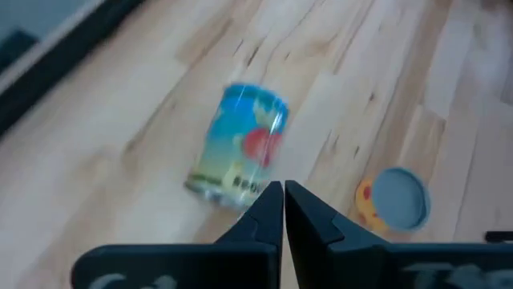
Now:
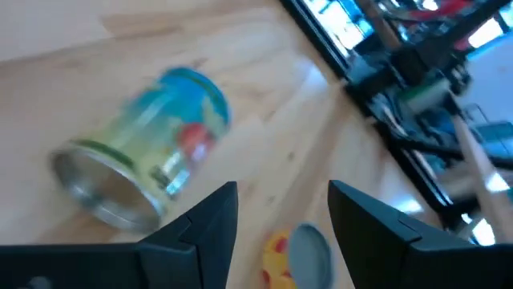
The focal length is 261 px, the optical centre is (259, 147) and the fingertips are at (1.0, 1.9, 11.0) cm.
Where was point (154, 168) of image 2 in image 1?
[235, 179]
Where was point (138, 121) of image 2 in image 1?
[215, 149]
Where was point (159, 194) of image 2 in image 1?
[244, 193]
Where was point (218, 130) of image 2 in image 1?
[276, 123]
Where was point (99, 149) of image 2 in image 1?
[200, 180]
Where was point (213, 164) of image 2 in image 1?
[292, 139]
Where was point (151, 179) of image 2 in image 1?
[236, 186]
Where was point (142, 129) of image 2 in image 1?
[218, 155]
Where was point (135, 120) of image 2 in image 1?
[213, 149]
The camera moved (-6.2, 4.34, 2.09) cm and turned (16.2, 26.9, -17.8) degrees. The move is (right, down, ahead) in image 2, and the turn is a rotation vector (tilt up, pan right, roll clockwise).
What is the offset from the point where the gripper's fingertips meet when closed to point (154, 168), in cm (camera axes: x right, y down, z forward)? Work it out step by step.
In image 1: (235, 179)
Lens distortion: small
Corrected for the turn = (235, 179) rotated by (-16.2, -26.9, 17.8) degrees = (62, 239)
Parallax in x = 62 - 154 = -92 px
Pixels from centre = 62 - 259 = -197 px
Depth = (focal length · move right - pixels from centre · move ahead) / parallax = (261 · (-6.2) - (-197) · 2.09) / (-92) = (-1618.2 - (-411.73)) / (-92) = -1206.47 / (-92) = 13.1 cm
Right of the camera = (x - centre x) · depth / focal length = (154 - 259) · 13.1 / 261 = -5.3 cm
Down from the camera = (y - centre y) · depth / focal length = (168 - 147) · 13.1 / 261 = 1.1 cm
From the fingertips = (right, down, depth) - fingertips = (-5.3, 1.1, 13.1) - (1.0, 1.9, 11.0) = (-6.3, -0.8, 2.1) cm
Between the fingers? no
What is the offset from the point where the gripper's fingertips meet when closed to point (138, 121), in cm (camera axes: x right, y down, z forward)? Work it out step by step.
In image 1: (215, 149)
Lens distortion: small
Corrected for the turn = (215, 149) rotated by (-16.2, -26.9, 17.8) degrees = (51, 194)
Parallax in x = 51 - 138 = -87 px
Pixels from centre = 51 - 259 = -208 px
Depth = (focal length · move right - pixels from centre · move ahead) / parallax = (261 · (-6.2) - (-208) · 2.09) / (-87) = (-1618.2 - (-434.72)) / (-87) = -1183.48 / (-87) = 13.6 cm
Right of the camera = (x - centre x) · depth / focal length = (138 - 259) · 13.6 / 261 = -6.3 cm
Down from the camera = (y - centre y) · depth / focal length = (121 - 147) · 13.6 / 261 = -1.4 cm
From the fingertips = (right, down, depth) - fingertips = (-6.3, -1.4, 13.6) - (1.0, 1.9, 11.0) = (-7.3, -3.3, 2.6) cm
Between the fingers? no
